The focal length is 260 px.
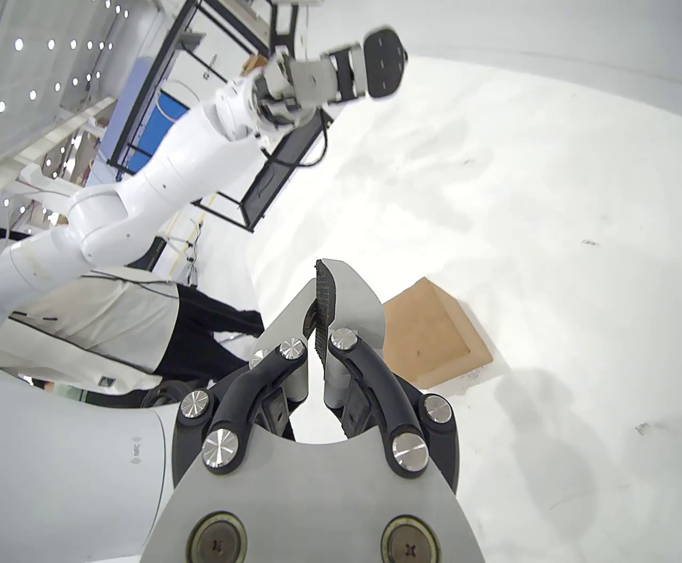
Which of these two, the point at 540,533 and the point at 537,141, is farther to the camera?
the point at 537,141

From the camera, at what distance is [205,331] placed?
0.997m

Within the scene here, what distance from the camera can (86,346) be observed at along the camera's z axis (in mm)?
710

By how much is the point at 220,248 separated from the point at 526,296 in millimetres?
2619

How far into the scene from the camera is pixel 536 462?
0.204m

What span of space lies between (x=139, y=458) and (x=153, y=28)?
5818 millimetres

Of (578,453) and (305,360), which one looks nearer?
(305,360)

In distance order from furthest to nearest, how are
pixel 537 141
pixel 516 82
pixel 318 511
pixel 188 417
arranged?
pixel 516 82
pixel 537 141
pixel 188 417
pixel 318 511

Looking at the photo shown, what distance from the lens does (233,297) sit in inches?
81.44

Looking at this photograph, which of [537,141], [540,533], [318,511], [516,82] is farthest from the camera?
[516,82]

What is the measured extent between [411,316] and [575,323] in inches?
5.83

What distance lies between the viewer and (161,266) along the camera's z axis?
3196 mm

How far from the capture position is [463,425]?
254mm

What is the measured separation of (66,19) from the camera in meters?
3.259

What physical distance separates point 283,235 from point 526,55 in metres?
1.255

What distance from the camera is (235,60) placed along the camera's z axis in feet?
10.892

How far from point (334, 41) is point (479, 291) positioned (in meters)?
2.751

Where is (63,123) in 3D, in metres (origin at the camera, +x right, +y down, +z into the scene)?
(-4.350, -2.496, 3.956)

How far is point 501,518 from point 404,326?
192 mm

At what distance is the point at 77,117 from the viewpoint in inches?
158.37

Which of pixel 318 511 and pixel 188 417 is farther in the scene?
pixel 188 417

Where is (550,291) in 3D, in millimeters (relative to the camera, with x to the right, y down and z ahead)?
(218, 18, 235)

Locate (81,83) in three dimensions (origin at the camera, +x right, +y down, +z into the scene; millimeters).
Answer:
(-3978, -3101, 3840)
